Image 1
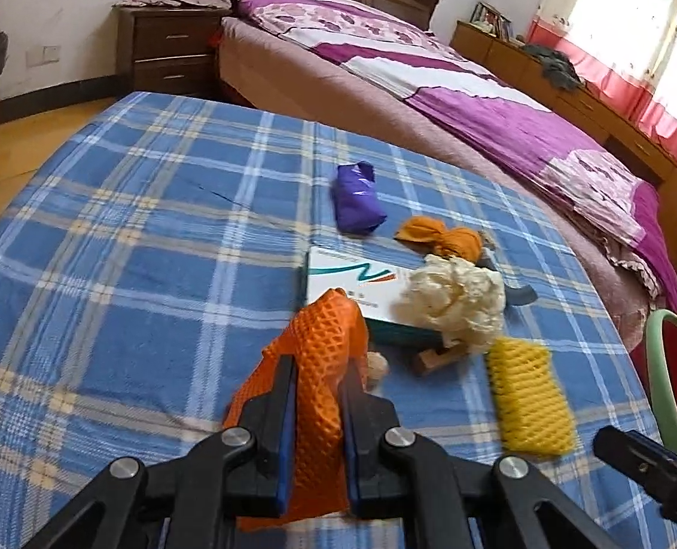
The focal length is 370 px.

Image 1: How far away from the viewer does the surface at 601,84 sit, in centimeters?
231.2 centimetres
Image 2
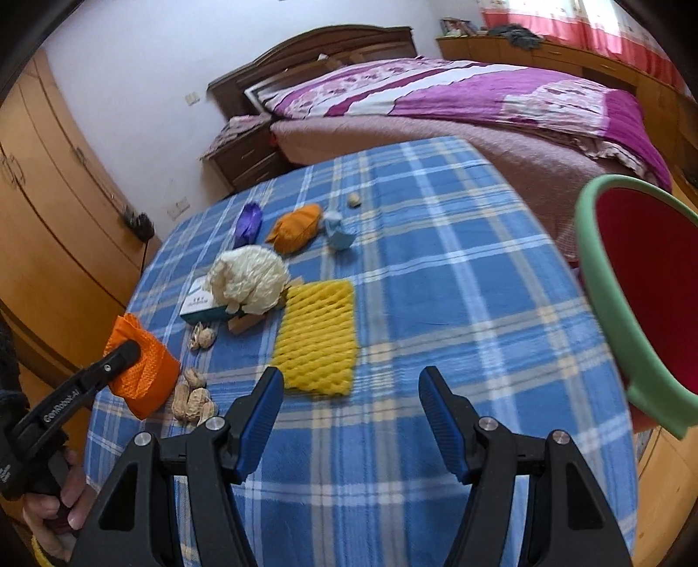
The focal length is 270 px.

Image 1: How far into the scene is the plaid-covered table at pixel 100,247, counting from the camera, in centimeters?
19.2 centimetres
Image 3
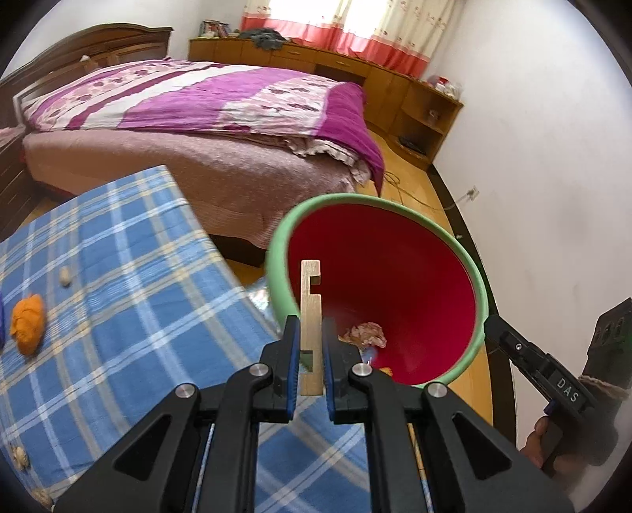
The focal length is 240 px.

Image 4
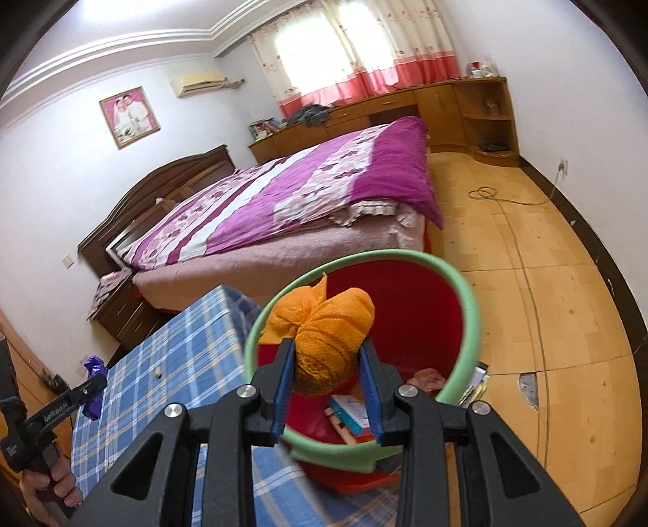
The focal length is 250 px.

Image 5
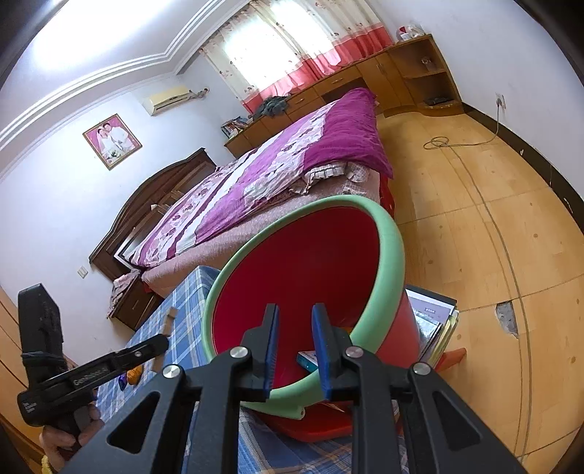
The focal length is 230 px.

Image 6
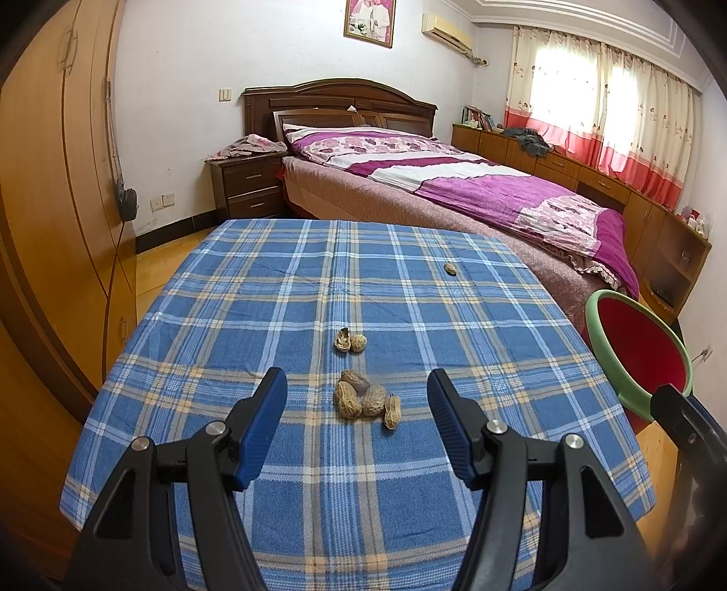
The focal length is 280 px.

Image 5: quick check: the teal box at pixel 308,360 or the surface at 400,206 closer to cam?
the teal box at pixel 308,360
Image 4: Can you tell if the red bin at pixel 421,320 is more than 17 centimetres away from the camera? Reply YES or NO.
YES
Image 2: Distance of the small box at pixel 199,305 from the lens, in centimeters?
22.8 centimetres
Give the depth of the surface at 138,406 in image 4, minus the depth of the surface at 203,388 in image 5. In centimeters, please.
23.5 centimetres
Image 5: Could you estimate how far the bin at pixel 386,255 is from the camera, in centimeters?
14.8 centimetres
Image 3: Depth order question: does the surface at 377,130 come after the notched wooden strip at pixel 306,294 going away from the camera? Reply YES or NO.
YES
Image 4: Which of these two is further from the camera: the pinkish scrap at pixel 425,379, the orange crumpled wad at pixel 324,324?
the pinkish scrap
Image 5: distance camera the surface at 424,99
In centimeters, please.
163.1 centimetres
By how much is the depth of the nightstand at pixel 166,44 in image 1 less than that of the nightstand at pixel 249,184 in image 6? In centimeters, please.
31.6 centimetres
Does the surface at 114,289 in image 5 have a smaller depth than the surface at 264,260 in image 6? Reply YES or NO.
NO
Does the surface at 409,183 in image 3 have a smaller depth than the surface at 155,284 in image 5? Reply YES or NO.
NO
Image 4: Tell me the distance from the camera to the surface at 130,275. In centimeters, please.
143.6 centimetres
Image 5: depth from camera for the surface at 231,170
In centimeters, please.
219.3 centimetres
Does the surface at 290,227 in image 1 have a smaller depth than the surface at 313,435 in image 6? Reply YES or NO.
NO
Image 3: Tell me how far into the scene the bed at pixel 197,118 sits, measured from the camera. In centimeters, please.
56.5 centimetres
